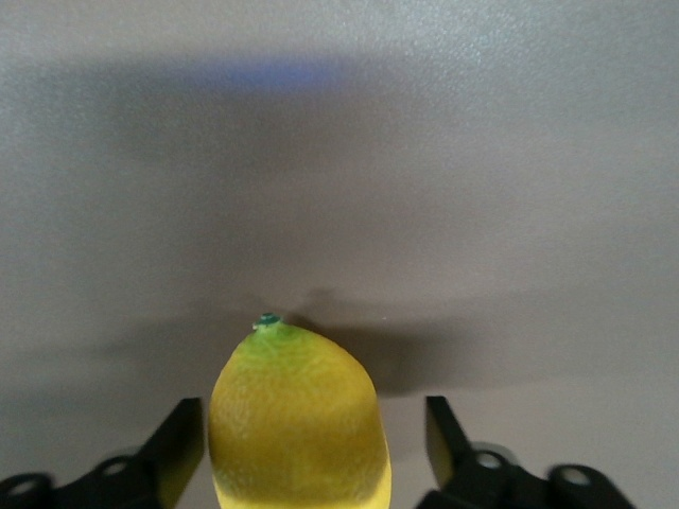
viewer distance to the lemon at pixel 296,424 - 122 mm.
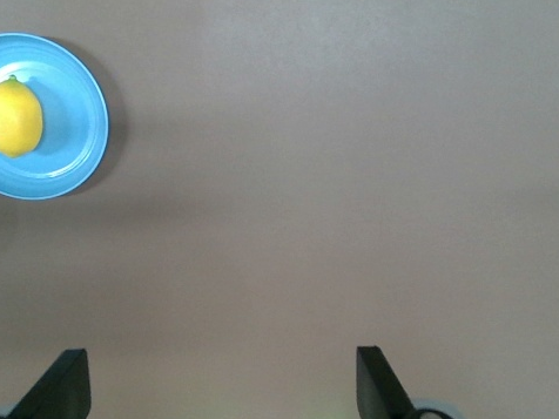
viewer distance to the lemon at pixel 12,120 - 495 mm.
